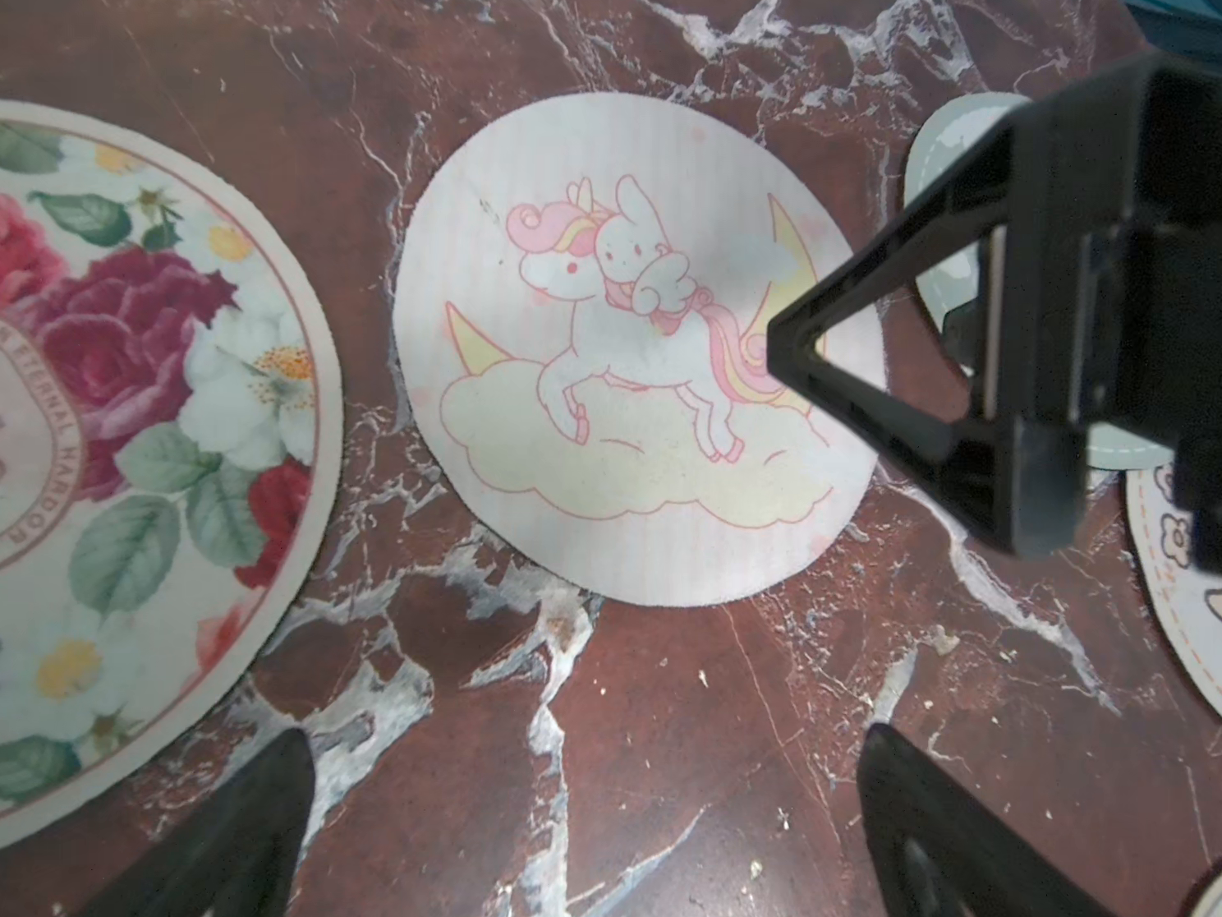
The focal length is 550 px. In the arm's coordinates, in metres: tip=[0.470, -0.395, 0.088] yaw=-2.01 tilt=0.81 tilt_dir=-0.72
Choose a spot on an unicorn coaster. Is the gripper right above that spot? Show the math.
Unicorn coaster: pixel (616, 237)
Going straight down, the gripper lands at: (520, 696)
Gap right in the picture ~ 0.029 m
Gap up in the picture ~ 0.142 m
Picture right, in the arm's axes = (cos(yaw), sin(yaw)) = (cos(-2.01), sin(-2.01)) = (-0.425, -0.905)
Picture up, in the arm's axes = (-sin(yaw), cos(yaw)) = (0.905, -0.425)
Move = gap right * picture right + gap up * picture up = 0.029 * (-0.425, -0.905) + 0.142 * (0.905, -0.425) = (0.116, -0.087) m
Goal = tip + move = (0.470, -0.395) + (0.116, -0.087) = (0.586, -0.482) m
Length of the move = sqrt(0.116**2 + (-0.087)**2) = 0.145 m
Lined up (within 0.02 m)? 0.145 >= 0.02, so no
